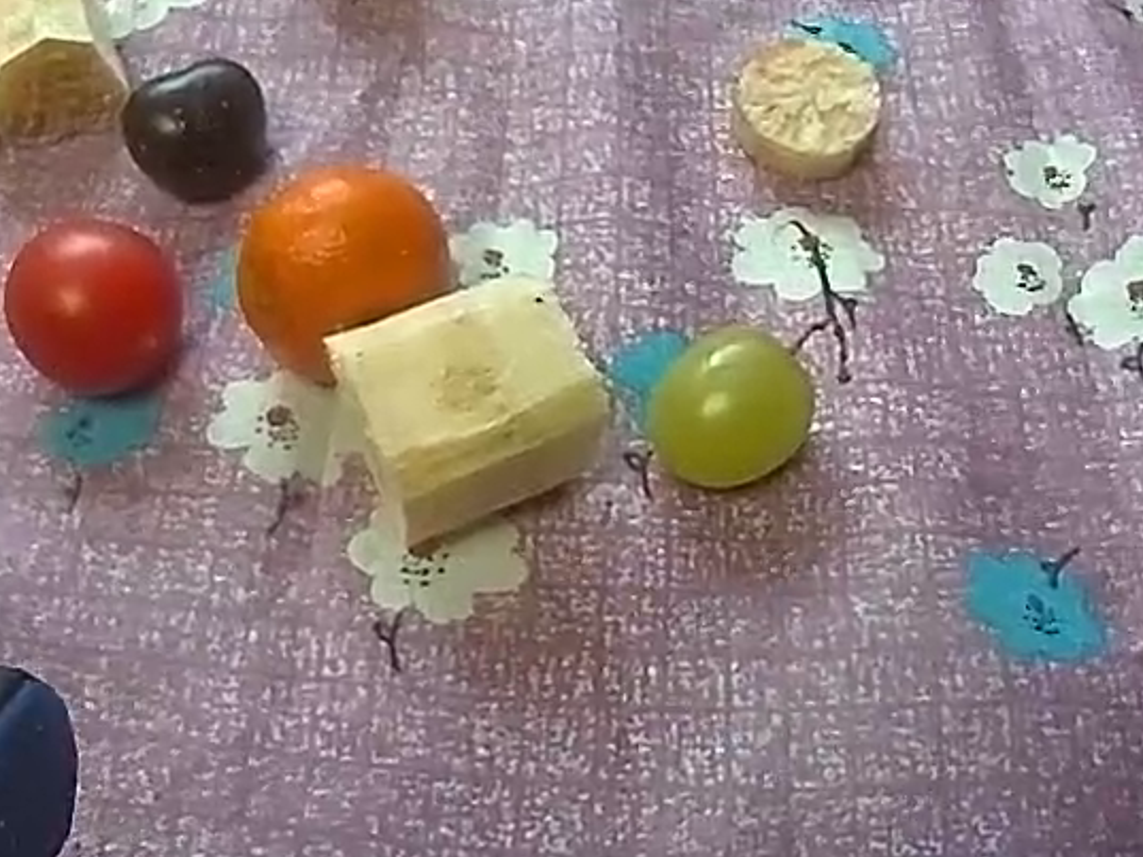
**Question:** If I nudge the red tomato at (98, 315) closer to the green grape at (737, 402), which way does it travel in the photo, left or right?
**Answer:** right

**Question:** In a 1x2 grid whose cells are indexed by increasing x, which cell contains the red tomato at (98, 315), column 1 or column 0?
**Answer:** column 0

